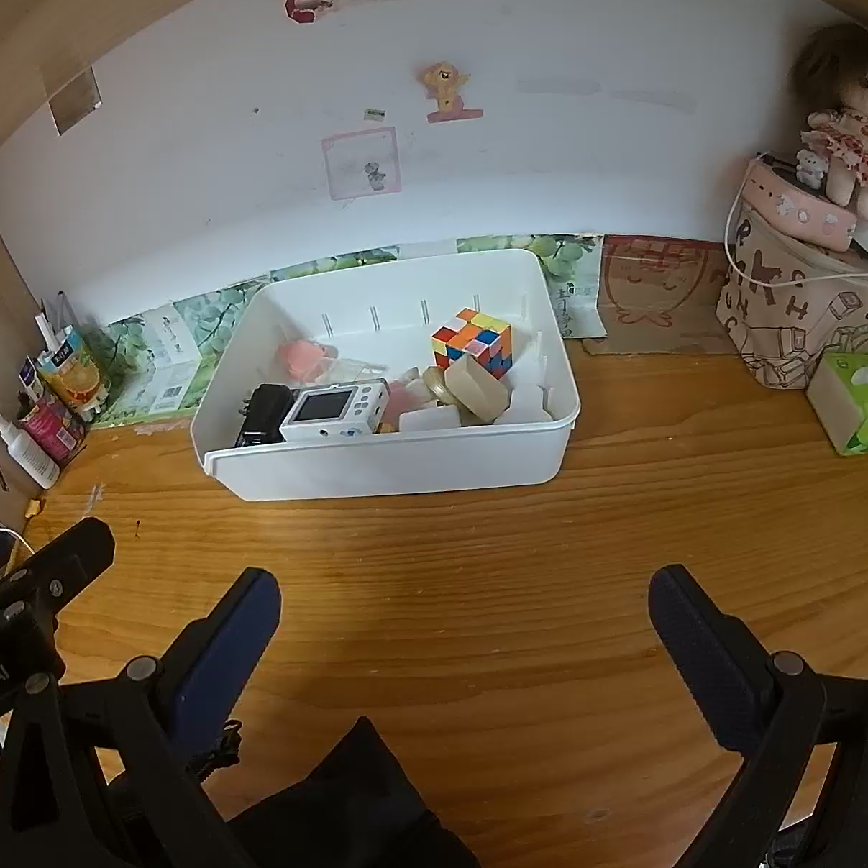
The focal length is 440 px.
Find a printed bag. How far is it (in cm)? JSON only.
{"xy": [812, 314], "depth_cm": 31.4}
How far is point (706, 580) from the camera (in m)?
0.287
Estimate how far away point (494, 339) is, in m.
0.388
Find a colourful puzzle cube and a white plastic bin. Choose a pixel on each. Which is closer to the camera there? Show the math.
Colourful puzzle cube: pixel (472, 341), depth ≈ 38.8 cm
White plastic bin: pixel (387, 466), depth ≈ 32.1 cm
Compare the depths: 32.1 < 38.8
Closer to the camera: white plastic bin
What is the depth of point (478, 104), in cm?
31.2
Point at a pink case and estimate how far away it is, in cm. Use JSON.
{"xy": [303, 359], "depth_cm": 46.1}
